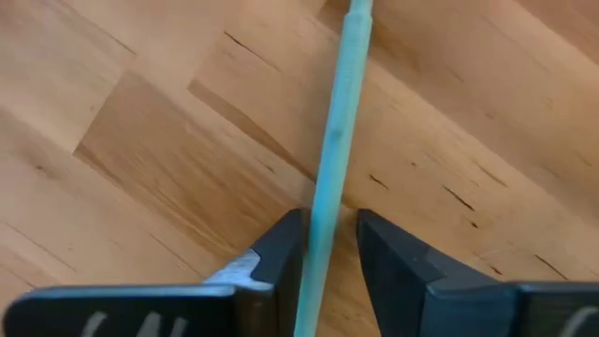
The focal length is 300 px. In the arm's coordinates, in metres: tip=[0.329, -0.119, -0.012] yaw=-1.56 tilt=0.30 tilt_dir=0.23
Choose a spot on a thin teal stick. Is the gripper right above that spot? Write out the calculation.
Thin teal stick: at (334, 140)
Spot straight below the gripper: (334, 219)
Error right in the picture ≈ -0.001 m
Error up in the picture ≈ 0.028 m
Picture right, in the arm's axes = (cos(yaw), sin(yaw)) = (cos(-1.56), sin(-1.56)) = (0.011, -1.000)
Picture up, in the arm's axes = (-sin(yaw), cos(yaw)) = (1.000, 0.011)
Move = error right × picture right + error up × picture up = -0.001 × (0.011, -1.000) + 0.028 × (1.000, 0.011) = (0.028, 0.001) m
New position = tip + move = (0.329, -0.119) + (0.028, 0.001) = (0.357, -0.118) m
Distance to move = √(0.028² + 0.001²) = 0.028 m
Lined up (within 0.02 m)? 0.028 ≥ 0.02, so no
